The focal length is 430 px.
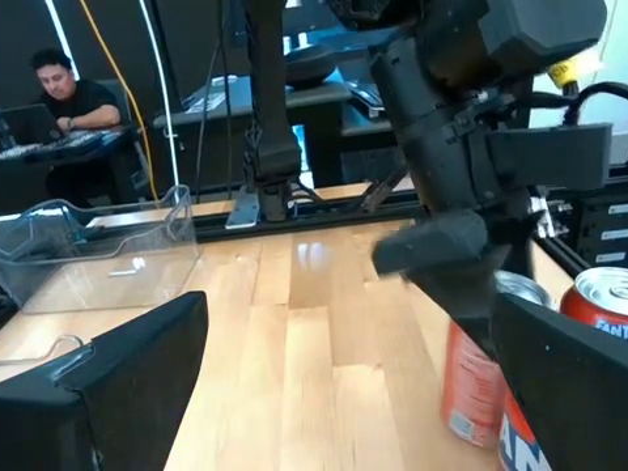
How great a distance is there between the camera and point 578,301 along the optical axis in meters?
0.273

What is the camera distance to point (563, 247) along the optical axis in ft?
1.788

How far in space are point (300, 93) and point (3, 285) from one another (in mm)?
721

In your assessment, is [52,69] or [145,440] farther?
[52,69]

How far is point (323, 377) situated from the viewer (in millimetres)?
401

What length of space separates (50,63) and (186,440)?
9.281 feet

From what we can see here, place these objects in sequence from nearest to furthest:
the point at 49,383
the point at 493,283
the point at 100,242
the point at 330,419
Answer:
the point at 49,383, the point at 493,283, the point at 330,419, the point at 100,242

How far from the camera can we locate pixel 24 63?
265.8cm

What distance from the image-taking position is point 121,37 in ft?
8.703

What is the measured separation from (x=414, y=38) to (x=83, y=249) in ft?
2.135

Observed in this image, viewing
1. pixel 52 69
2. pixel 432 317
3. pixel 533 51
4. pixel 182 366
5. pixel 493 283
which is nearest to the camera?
pixel 182 366

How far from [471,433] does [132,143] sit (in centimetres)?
258.0

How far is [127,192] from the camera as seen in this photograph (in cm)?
247.3

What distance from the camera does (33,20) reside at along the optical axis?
258.0 centimetres

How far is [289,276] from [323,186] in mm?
542

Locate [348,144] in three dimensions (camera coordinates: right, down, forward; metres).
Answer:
(0.082, -0.217, 1.021)

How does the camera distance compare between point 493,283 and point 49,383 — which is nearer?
point 49,383

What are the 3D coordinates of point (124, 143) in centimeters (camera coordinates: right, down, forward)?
(-106.2, -51.8, 233.5)

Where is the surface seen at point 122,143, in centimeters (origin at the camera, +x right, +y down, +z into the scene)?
(-105.0, -50.5, 227.5)

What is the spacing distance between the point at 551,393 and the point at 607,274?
0.253 meters

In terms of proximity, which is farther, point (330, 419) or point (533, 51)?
point (330, 419)

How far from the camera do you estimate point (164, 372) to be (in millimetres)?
81

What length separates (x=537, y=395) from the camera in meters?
0.088
